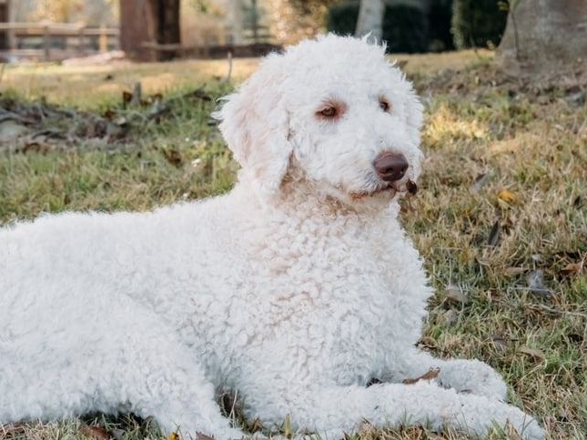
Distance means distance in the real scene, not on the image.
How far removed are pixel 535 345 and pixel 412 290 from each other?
0.86 m

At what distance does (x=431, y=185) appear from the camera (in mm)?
5697

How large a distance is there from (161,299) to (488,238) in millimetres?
2182

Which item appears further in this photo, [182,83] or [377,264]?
[182,83]

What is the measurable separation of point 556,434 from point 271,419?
3.11 ft

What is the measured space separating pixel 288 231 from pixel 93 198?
2773 millimetres

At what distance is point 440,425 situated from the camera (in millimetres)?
3155

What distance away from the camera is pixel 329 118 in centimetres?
336

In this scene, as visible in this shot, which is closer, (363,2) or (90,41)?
(363,2)

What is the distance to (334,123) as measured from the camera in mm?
3352

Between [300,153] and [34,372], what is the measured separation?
1154 millimetres

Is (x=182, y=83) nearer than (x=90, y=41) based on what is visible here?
Yes

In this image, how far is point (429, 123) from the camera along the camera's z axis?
22.6ft

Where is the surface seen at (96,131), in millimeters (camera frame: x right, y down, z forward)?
(-1549, -696, 7709)

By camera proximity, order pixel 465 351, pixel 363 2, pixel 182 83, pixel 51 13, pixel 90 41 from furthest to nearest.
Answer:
pixel 51 13, pixel 90 41, pixel 363 2, pixel 182 83, pixel 465 351

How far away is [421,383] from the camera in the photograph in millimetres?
3306

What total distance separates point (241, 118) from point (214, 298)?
66 centimetres

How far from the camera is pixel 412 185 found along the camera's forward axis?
389 cm

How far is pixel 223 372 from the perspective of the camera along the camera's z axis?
3529 mm

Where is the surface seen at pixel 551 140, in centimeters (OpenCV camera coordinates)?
(165, -51, 624)

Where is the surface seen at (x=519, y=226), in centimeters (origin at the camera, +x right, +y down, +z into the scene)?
(117, 4, 506)

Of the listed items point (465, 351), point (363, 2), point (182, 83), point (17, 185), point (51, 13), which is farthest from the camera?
point (51, 13)

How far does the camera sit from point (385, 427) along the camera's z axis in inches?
124
